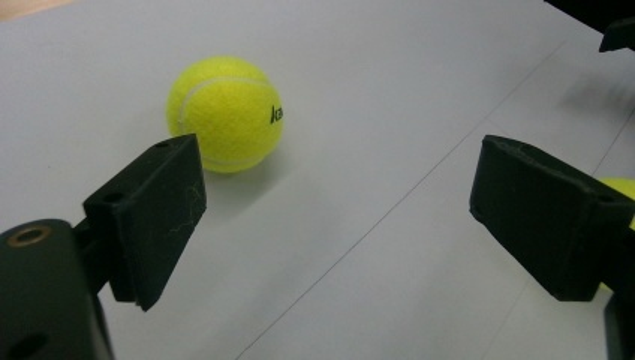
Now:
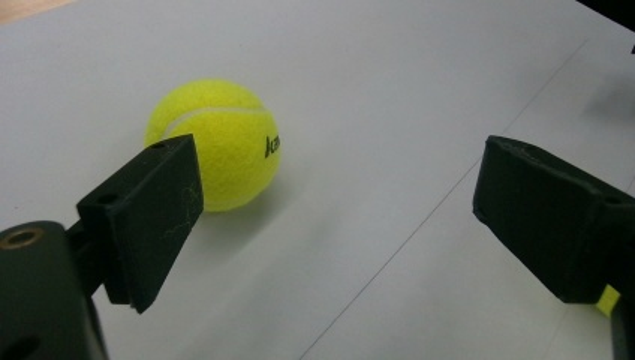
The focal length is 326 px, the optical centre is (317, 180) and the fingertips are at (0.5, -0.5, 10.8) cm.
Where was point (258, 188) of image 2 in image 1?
[264, 150]
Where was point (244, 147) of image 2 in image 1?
[253, 111]
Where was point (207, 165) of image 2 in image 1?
[222, 125]
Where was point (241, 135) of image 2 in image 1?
[251, 101]
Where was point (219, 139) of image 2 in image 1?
[232, 103]
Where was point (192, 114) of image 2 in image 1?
[210, 82]
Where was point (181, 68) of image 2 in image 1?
[195, 54]
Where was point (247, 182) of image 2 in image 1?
[255, 143]
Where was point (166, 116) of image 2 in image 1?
[187, 83]
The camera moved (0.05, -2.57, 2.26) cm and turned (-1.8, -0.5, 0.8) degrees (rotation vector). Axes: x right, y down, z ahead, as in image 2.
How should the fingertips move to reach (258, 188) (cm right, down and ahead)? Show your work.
Same point in image 1: (264, 150)
Lens distortion: small
Without the rotation = (264, 150) rotated by (1.8, 0.5, -0.8) degrees = (266, 140)
Shift in y = 140 - 188 = -48 px
Pixels from centre = 140 - 180 = -40 px
Depth = (focal length · move down - pixels from centre · move ahead) / shift = (326 · (-2.57) - (-40) · 2.26) / (-48) = (-837.82 - (-90.4)) / (-48) = -747.42 / (-48) = 15.6 cm
Right of the camera = (x - centre x) · depth / focal length = (258 - 317) · 15.6 / 326 = -2.8 cm
Down from the camera = (y - centre y) · depth / focal length = (188 - 180) · 15.6 / 326 = 0.4 cm
Offset = (right, down, depth) - fingertips = (-2.8, 0.4, 15.6) - (0.5, -0.5, 10.8) = (-3.3, 0.9, 4.8) cm
Between the fingers? no
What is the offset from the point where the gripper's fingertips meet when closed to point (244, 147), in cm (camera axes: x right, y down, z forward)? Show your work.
Same point in image 1: (253, 111)
Lens distortion: small
Without the rotation = (253, 111) rotated by (1.8, 0.5, -0.8) degrees = (254, 101)
Shift in y = 101 - 147 = -46 px
Pixels from centre = 101 - 180 = -79 px
Depth = (focal length · move down - pixels from centre · move ahead) / shift = (326 · (-2.57) - (-79) · 2.26) / (-46) = (-837.82 - (-178.54)) / (-46) = -659.28 / (-46) = 14.3 cm
Right of the camera = (x - centre x) · depth / focal length = (244 - 317) · 14.3 / 326 = -3.2 cm
Down from the camera = (y - centre y) · depth / focal length = (147 - 180) · 14.3 / 326 = -1.4 cm
Offset = (right, down, depth) - fingertips = (-3.2, -1.4, 14.3) - (0.5, -0.5, 10.8) = (-3.7, -0.9, 3.5) cm
Between the fingers? no
